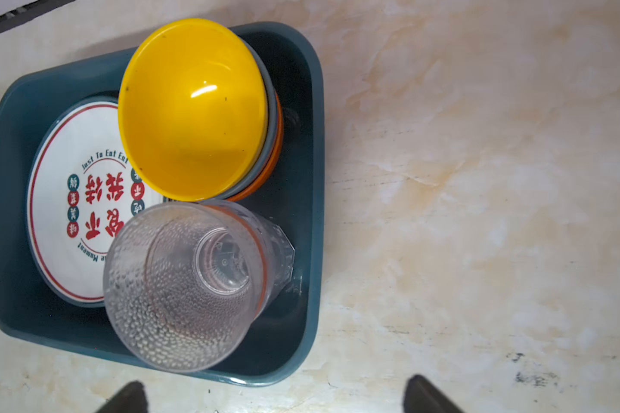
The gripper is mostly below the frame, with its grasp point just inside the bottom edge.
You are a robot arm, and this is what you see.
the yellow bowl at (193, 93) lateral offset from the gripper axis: Left: 6 cm.
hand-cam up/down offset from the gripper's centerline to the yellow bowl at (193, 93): Up: 7 cm.
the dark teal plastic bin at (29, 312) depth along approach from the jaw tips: 18 cm.
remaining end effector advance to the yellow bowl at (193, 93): 19 cm.
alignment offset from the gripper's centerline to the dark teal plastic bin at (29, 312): Left: 26 cm, down: 13 cm.
